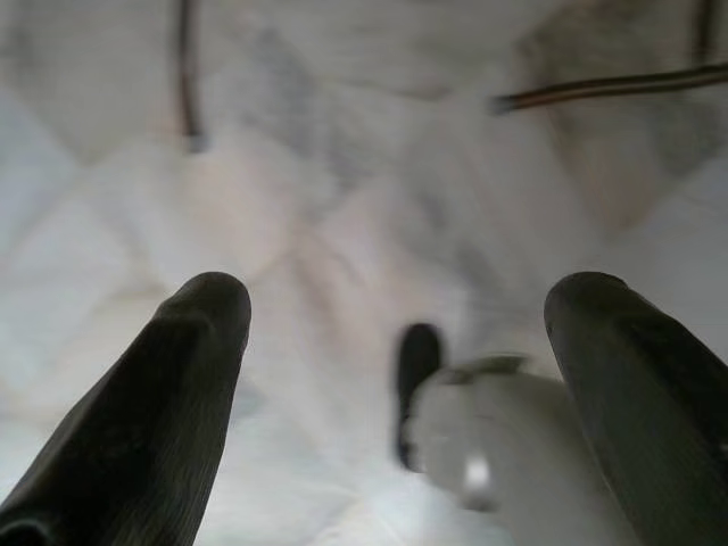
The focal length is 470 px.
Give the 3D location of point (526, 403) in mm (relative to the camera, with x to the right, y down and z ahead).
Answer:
(67, 55, 197)

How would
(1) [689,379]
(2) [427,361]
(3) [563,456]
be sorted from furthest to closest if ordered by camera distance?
(2) [427,361] → (3) [563,456] → (1) [689,379]

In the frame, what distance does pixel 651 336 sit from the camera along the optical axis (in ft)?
0.24

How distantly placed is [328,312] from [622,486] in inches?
21.74

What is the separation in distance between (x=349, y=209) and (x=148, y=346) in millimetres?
566

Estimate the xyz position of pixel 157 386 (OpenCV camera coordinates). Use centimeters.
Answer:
(-2.8, 1.5, 6.3)

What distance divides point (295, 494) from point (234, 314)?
23.09 inches

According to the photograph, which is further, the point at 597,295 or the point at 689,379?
the point at 597,295

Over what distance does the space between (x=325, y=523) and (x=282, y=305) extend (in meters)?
0.29

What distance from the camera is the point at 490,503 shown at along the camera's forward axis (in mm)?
215

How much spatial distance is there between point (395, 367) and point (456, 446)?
1.166 ft

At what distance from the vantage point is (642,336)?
0.07 m

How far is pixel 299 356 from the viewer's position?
2.015 ft

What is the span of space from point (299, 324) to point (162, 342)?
1.814ft

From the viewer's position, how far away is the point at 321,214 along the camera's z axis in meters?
0.63

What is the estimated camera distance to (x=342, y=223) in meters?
0.63

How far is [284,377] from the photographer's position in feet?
2.01

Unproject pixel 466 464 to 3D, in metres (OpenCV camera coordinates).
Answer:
(0.050, 0.097, 0.237)

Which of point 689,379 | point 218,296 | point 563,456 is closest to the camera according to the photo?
point 689,379

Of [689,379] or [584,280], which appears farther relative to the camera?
[584,280]

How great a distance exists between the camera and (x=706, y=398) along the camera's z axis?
61 mm

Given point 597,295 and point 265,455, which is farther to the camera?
point 265,455

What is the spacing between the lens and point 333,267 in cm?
62.2
